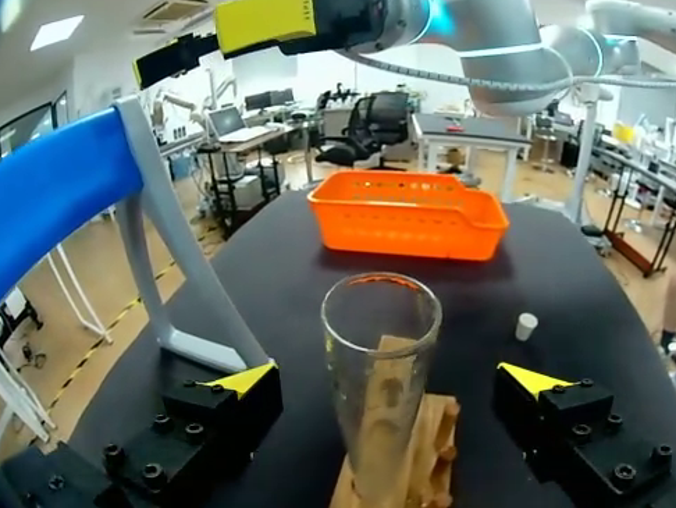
**Question:** what's the real distance the spot at column 245, row 66 to the spot at column 173, row 92
**Answer:** ~3.98 m

**Question:** what's the real distance the spot at column 334, row 130 to the spot at column 622, row 259
**Answer:** ~3.65 m

**Question:** what's the real distance the spot at column 267, row 167 to the spot at column 276, row 343
**Answer:** ~2.54 m

**Question:** the spot at column 622, row 259 or the spot at column 173, row 92 nearer to camera
**Answer:** the spot at column 622, row 259

**Question:** Seen from the camera, which is farther off, the spot at column 334, row 130 or the spot at column 276, row 343?
**Answer:** the spot at column 334, row 130

**Question:** Find the distance between the spot at column 267, row 167 and the camera.
**Answer:** ~2.62 m

**Question:** The spot at column 570, row 43 closer than 0.5 m to the lens?
**Answer:** yes

**Question:** Camera-to-spot at column 245, row 66 range?
**Answer:** ~5.07 m

